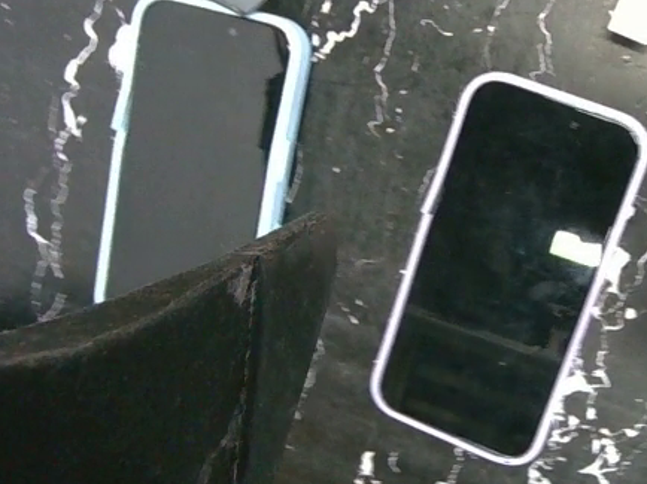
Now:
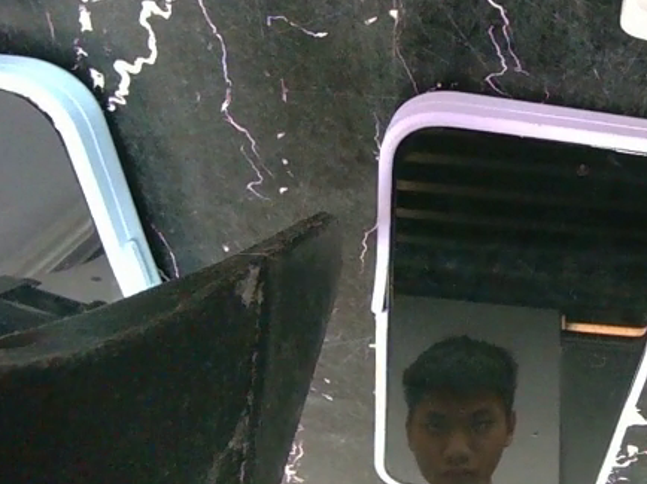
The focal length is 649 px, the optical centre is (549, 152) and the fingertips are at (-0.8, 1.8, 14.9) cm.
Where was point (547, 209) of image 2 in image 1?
[548, 152]
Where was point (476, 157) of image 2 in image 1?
[515, 108]
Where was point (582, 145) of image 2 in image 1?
[576, 108]
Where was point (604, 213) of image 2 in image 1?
[582, 160]
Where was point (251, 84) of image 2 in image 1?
[399, 57]
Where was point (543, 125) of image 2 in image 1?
[556, 94]
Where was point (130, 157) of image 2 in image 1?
[310, 92]
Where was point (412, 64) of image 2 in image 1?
[492, 59]
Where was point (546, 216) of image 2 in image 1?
[546, 157]
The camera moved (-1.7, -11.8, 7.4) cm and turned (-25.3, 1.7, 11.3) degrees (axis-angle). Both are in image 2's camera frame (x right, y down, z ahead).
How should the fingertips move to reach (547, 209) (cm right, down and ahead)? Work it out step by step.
In image 1: (548, 152)
Lens distortion: small
Corrected for the turn = (548, 152) rotated by (25.3, -1.7, -11.3) degrees = (497, -150)
Disparity in y = -150 − 209 = -359 px
Pixels from centre = -150 − 152 = -302 px
Depth = (focal length × move down − pixels from centre × move ahead) ÷ disparity = (649 × (-11.8) − (-302) × 7.4) ÷ (-359) = (-7658.2 − (-2234.8)) ÷ (-359) = -5423.4 ÷ (-359) = 15.1 cm
Right of the camera = (x − centre x) × depth ÷ focal length = (547 − 549) × 15.1 ÷ 649 = 0.0 cm
Down from the camera = (y − centre y) × depth ÷ focal length = (209 − 152) × 15.1 ÷ 649 = 1.3 cm
Offset = (right, down, depth) − fingertips = (0.0, 1.3, 15.1) − (-0.8, 1.8, 14.9) = (0.8, -0.5, 0.2) cm
If I closed now, would that point be between the fingertips? yes
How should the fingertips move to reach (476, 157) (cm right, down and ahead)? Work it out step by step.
In image 1: (515, 108)
Lens distortion: small
Corrected for the turn = (515, 108) rotated by (25.3, -1.7, -11.3) degrees = (449, -197)
Disparity in y = -197 − 157 = -354 px
Pixels from centre = -197 − 152 = -349 px
Depth = (focal length × move down − pixels from centre × move ahead) ÷ disparity = (649 × (-11.8) − (-349) × 7.4) ÷ (-354) = (-7658.2 − (-2582.6)) ÷ (-354) = -5075.6 ÷ (-354) = 14.3 cm
Right of the camera = (x − centre x) × depth ÷ focal length = (476 − 549) × 14.3 ÷ 649 = -1.6 cm
Down from the camera = (y − centre y) × depth ÷ focal length = (157 − 152) × 14.3 ÷ 649 = 0.1 cm
Offset = (right, down, depth) − fingertips = (-1.6, 0.1, 14.3) − (-0.8, 1.8, 14.9) = (-0.8, -1.7, -0.6) cm
If I closed now, would that point be between the fingertips? maybe
